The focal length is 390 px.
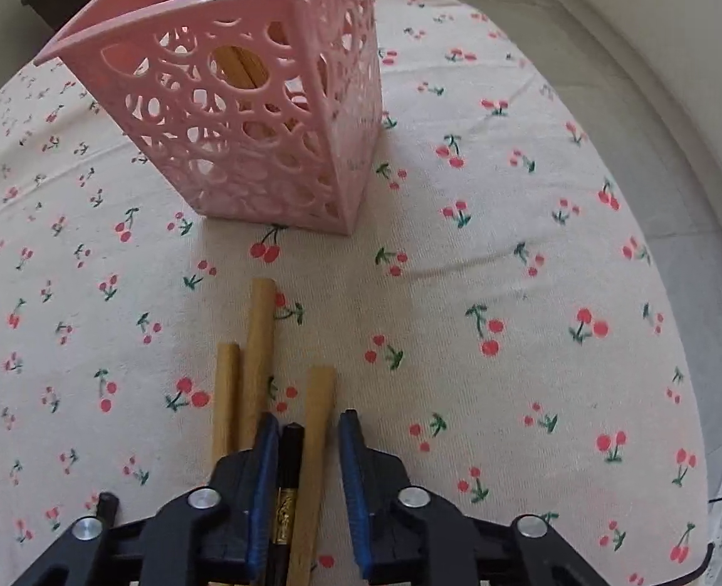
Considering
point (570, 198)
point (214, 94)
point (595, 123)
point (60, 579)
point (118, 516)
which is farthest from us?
point (595, 123)

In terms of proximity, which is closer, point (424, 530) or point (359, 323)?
point (424, 530)

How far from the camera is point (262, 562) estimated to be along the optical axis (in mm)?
62

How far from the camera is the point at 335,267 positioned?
14.1cm

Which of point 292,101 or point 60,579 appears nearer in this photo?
point 60,579

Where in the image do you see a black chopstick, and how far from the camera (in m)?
[287,481], 0.112 m

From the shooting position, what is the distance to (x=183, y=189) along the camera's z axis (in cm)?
13.3

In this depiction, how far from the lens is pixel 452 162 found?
6.09 inches

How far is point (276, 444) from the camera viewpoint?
0.102 meters

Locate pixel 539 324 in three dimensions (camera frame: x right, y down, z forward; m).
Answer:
(0.065, 0.010, 0.129)

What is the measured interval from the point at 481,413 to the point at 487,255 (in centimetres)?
5.7

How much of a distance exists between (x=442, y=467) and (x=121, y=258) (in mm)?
158

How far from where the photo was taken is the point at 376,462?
0.306ft

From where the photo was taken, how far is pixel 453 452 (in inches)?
4.59

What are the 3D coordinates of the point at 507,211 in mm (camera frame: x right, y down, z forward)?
(59, -33, 145)

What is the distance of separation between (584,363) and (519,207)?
65 mm

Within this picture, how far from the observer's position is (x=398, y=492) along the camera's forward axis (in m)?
0.079

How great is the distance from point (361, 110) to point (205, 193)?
0.212 ft
